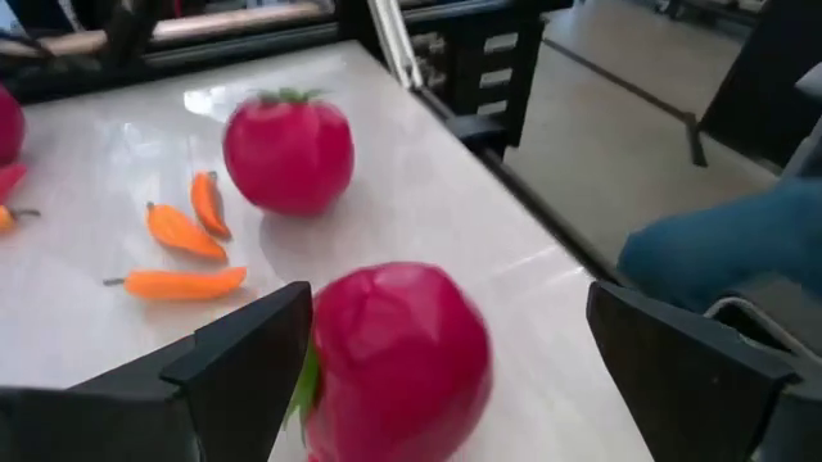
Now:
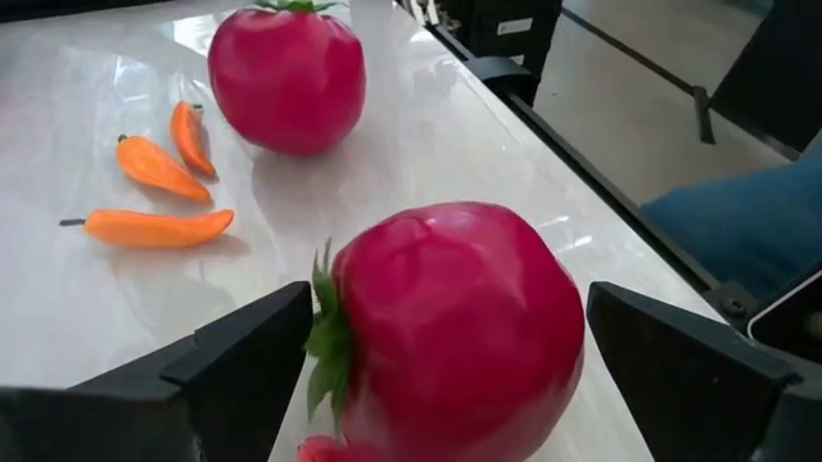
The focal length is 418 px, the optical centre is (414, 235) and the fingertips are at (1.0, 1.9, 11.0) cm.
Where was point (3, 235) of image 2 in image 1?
[56, 295]
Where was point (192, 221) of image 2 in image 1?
[211, 277]
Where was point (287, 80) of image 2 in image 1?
[287, 158]
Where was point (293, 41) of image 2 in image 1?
[290, 128]
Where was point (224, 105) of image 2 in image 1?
[237, 180]
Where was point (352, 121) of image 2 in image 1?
[343, 186]
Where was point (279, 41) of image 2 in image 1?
[279, 128]
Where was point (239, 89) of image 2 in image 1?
[249, 167]
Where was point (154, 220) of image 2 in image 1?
[181, 277]
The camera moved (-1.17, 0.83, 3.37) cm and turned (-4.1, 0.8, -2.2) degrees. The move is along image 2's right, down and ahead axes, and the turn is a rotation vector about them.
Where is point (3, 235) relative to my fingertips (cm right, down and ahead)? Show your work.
Match in image 1: (56, 295)
Lens distortion: small
Without the rotation = (56, 295) rotated by (4.1, -0.8, 2.2) degrees = (47, 251)
Disparity in x = 47 - 3 = 44 px
Pixels from centre = 47 - 414 = -367 px
Depth = (focal length * move right - pixels from centre * move ahead) / disparity = (418 * (-1.17) - (-367) * 3.37) / 44 = (-489.06 - (-1236.79)) / 44 = 747.73 / 44 = 17.0 cm
Right of the camera ≈ -17.0 cm
Down from the camera ≈ 0.0 cm
From the fingertips = (right, down, depth) - fingertips = (-17.0, 0.0, 17.0) - (1.0, 1.9, 11.0) = (-18.0, -1.9, 6.0) cm
Would the fingertips close on that exact spot? no
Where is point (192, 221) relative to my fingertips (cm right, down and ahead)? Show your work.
Match in image 1: (211, 277)
Lens distortion: small, but the shift is too small to rely on once the turn is undone
Estimated depth ≈ 17.0 cm
Right of the camera = (x - centre x) * depth / focal length = (192 - 414) * 17.0 / 418 = -9.0 cm
Down from the camera = (y - centre y) * depth / focal length = (221 - 235) * 17.0 / 418 = -0.6 cm
From the fingertips = (right, down, depth) - fingertips = (-9.0, -0.6, 17.0) - (1.0, 1.9, 11.0) = (-10.0, -2.5, 6.0) cm
Would the fingertips close on that exact spot? no
